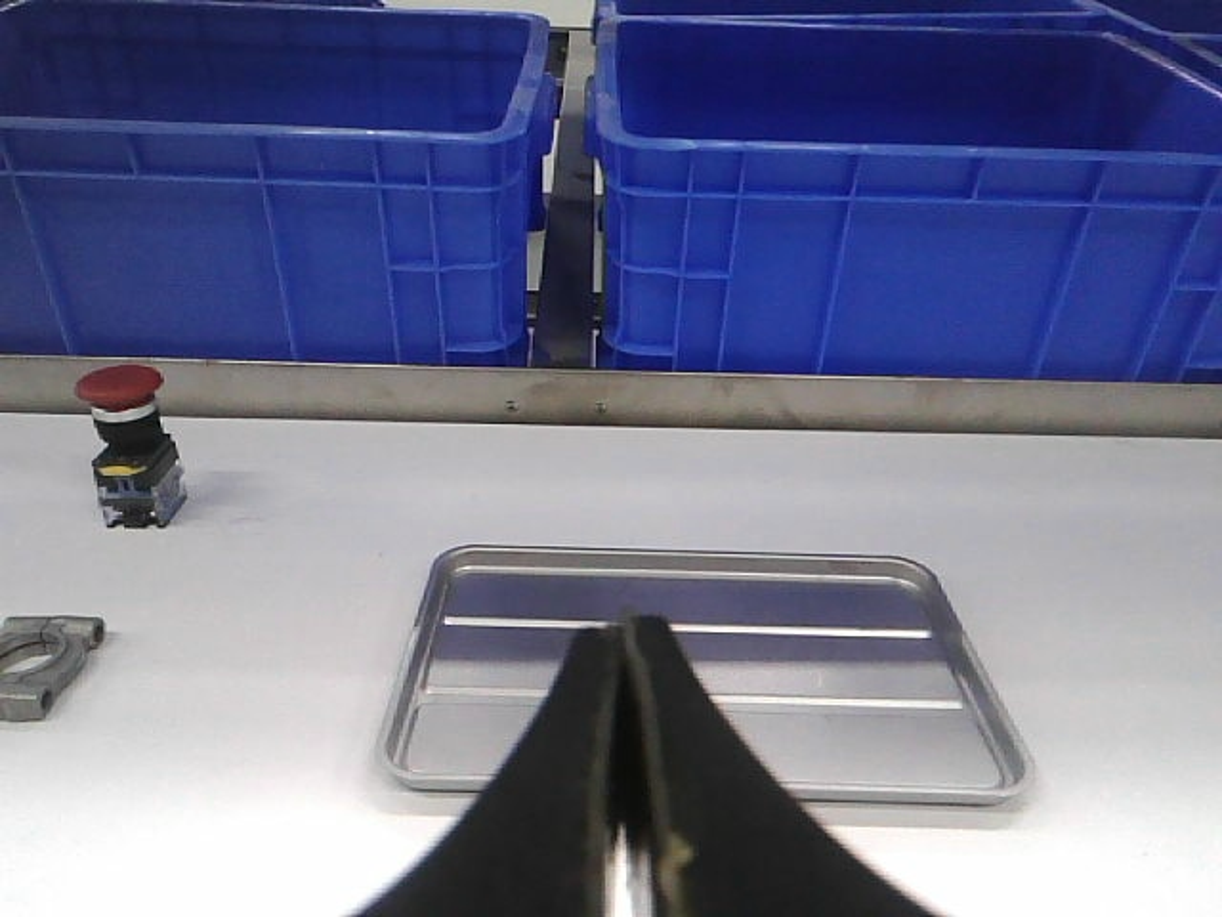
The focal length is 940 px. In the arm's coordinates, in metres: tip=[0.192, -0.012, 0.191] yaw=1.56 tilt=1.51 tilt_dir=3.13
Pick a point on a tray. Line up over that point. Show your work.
Tray: pixel (841, 742)
Spot straight below the gripper: below the image
Gap right in the image ≈ 0.090 m
Gap up in the image ≈ 0.188 m
Image right, in the arm's axes = (cos(yaw), sin(yaw)) = (cos(1.56), sin(1.56)) = (0.011, 1.000)
Image up, in the arm's axes = (-sin(yaw), cos(yaw)) = (-1.000, 0.011)
Move = gap right × image right + gap up × image up = 0.090 × (0.011, 1.000) + 0.188 × (-1.000, 0.011) = (-0.187, 0.092) m
New position = tip + move = (0.192, -0.012) + (-0.187, 0.092) = (0.005, 0.080) m
Distance to move = √((-0.187)² + 0.092²) = 0.208 m
Lined up before moving (within 0.02 m)? 0.208 ≥ 0.02, so no
